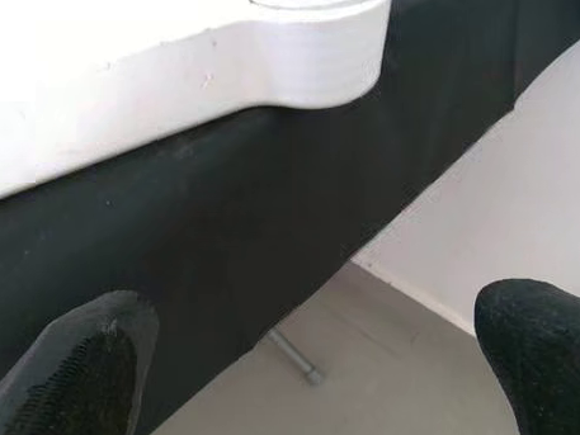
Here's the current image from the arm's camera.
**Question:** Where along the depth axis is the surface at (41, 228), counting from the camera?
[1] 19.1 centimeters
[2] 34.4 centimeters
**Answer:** [1]

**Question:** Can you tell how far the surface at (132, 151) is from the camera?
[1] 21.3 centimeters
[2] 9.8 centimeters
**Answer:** [1]

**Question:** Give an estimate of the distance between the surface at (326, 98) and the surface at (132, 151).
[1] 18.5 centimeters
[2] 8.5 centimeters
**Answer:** [2]

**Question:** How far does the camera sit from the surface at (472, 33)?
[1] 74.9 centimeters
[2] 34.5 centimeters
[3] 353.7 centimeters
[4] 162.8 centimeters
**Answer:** [2]

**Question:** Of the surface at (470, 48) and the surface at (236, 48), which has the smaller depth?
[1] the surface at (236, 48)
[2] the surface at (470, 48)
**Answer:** [1]

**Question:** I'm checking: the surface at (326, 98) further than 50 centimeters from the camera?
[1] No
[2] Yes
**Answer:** [1]

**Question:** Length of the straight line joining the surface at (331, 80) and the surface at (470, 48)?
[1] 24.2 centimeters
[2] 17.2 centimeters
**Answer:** [2]

